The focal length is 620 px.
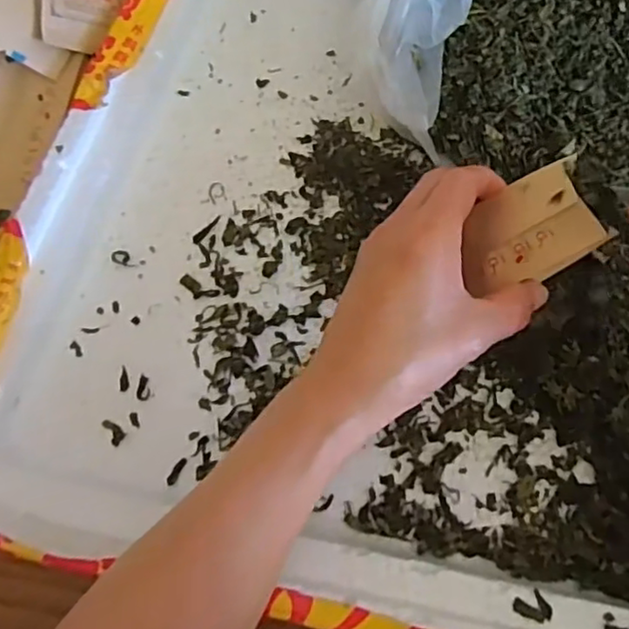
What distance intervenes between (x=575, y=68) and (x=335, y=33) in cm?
16.9

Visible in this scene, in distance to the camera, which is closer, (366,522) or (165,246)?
(366,522)

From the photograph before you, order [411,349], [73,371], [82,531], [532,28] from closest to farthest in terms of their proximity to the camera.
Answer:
[411,349]
[532,28]
[82,531]
[73,371]

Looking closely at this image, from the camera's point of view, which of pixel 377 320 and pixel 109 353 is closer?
pixel 377 320

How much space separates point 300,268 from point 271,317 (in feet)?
0.11

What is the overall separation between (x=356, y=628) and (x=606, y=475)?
14.1 cm

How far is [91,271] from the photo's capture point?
0.39 meters

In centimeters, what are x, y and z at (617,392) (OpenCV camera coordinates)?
(16.0, 3.9, 32.1)

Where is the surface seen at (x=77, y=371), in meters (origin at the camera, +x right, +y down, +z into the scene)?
(-0.120, 0.023, 0.376)

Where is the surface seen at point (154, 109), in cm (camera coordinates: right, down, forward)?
(-9.8, -13.2, 39.7)

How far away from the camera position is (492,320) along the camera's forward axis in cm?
28.6

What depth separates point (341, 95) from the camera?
399mm

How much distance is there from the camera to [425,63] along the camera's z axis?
322mm

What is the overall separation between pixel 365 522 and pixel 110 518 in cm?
12.1

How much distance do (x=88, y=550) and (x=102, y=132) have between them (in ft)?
0.71

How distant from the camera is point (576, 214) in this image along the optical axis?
0.27 meters

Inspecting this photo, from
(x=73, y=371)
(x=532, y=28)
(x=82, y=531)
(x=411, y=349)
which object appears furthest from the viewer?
(x=73, y=371)

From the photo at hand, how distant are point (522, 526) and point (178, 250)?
24.2 centimetres

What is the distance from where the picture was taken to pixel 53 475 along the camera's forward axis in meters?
0.35

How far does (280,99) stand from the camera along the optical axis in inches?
15.89

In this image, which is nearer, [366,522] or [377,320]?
[377,320]

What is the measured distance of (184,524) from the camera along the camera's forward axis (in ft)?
0.95

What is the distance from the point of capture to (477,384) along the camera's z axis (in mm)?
353
